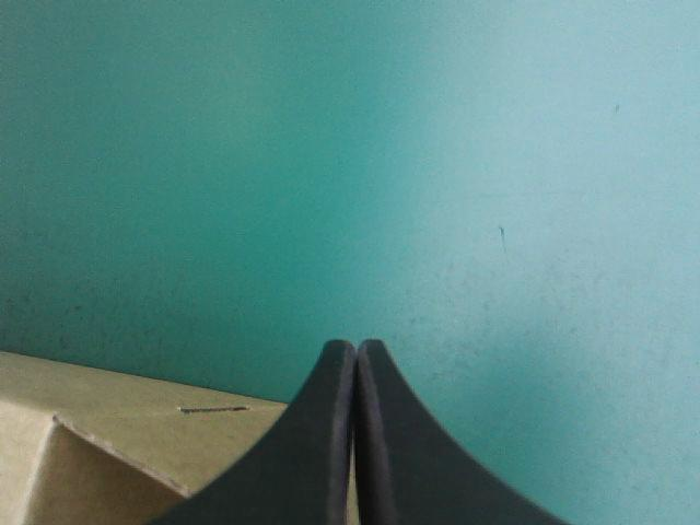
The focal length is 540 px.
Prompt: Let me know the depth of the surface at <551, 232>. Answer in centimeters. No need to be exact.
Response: Roughly 29 centimeters.

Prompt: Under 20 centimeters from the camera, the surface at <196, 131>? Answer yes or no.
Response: No

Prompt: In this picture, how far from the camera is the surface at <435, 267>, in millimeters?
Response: It's about 307 millimeters away.

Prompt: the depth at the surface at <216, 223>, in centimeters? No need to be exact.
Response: Close to 36 centimeters.

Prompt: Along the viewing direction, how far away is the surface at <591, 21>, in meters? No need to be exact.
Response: That's 0.31 meters.

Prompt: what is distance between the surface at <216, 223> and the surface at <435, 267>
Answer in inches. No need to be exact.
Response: Somewhere around 6 inches.

